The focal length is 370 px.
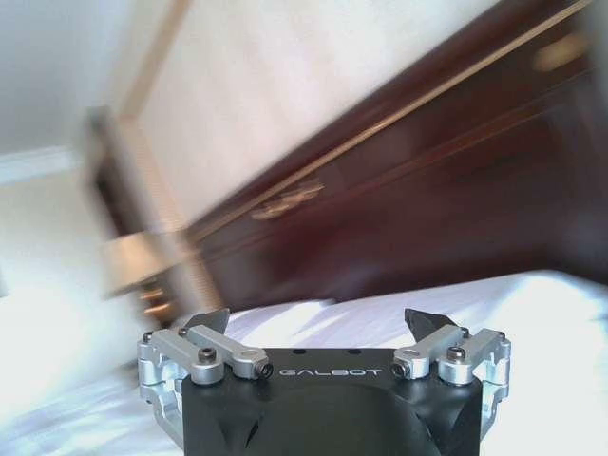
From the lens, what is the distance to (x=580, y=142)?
2.202 feet

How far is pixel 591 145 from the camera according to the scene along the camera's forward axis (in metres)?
0.67
